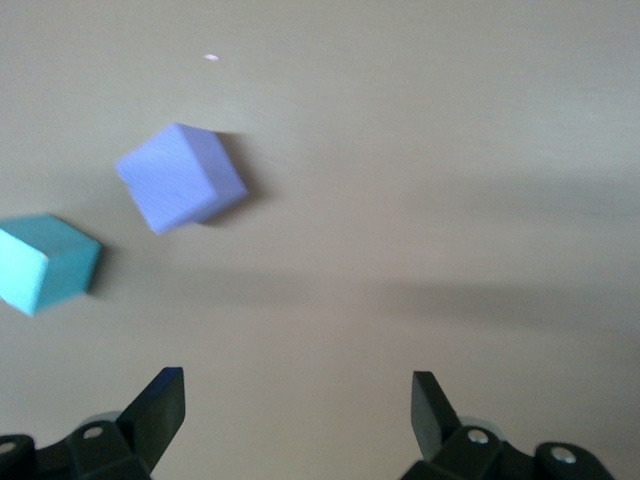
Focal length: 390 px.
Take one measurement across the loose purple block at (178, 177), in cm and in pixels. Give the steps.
True size ~ 8.3 cm
Opposite edges: (135, 203), (225, 150)
Apparent size = sqrt((225 - 135)**2 + (203 - 150)**2) = 104 px
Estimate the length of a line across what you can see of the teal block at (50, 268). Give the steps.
True size ~ 8.5 cm
Opposite edges: (50, 215), (50, 305)
Apparent size = 305 - 215 = 90 px
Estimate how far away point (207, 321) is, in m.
0.363
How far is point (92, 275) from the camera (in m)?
0.375
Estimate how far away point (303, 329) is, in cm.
34.8
